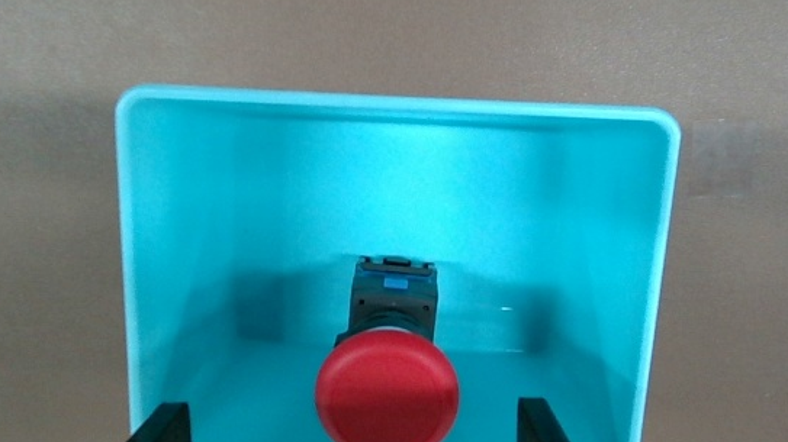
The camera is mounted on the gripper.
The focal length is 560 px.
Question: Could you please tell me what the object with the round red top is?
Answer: It is a mushroom-style push button, like those used for emergency stops.

Question: How far must I translate sideways so my jaws align with the red button located at x=388, y=399? Answer in cm.
Answer: Right 0.9 cm.

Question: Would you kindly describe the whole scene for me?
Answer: The camera looks down at an open turquoise plastic bin resting on a plain brownish surface. A push button with a round red cap and a black body is seen within the bin's outline, near the bottom centre of the view. Two dark gripper tips poke in at the bottom edge, one on each side of the button.

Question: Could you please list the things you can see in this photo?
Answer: There is a turquoise bin, a push button with a black body, a brownish surface, and two dark gripper fingertips.

